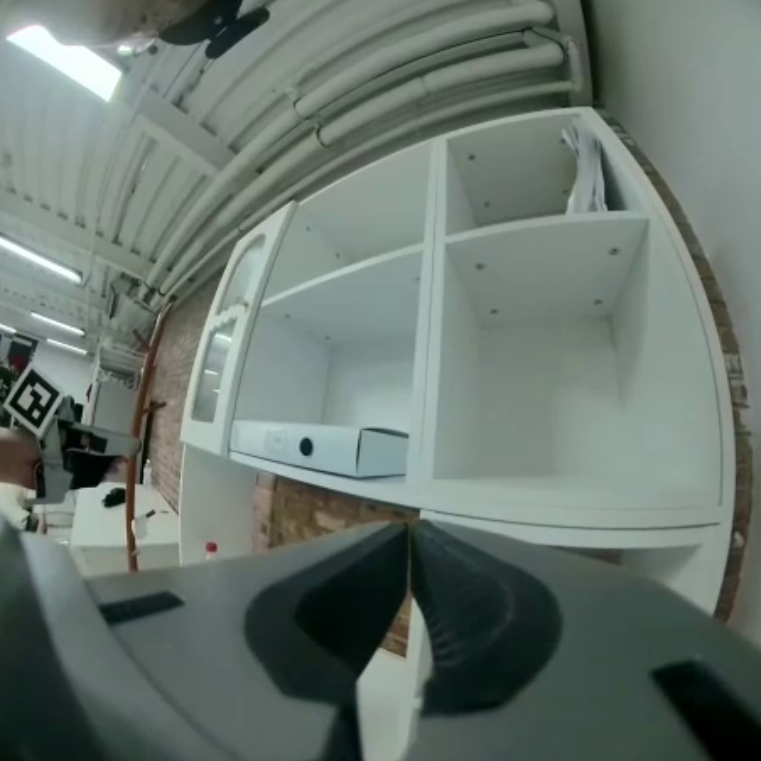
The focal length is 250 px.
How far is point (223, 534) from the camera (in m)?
0.624
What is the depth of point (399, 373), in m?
0.579
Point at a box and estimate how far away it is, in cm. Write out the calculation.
Location: (321, 446)
Edges: (317, 472), (321, 423)
Apparent size = √((321 − 317)² + (472 − 423)²) = 49 px
Real size ≈ 6.4 cm
Depth = focal length × real size / apparent size = 250 × 6.4 / 49 = 32.7 cm
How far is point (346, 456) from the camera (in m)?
0.296
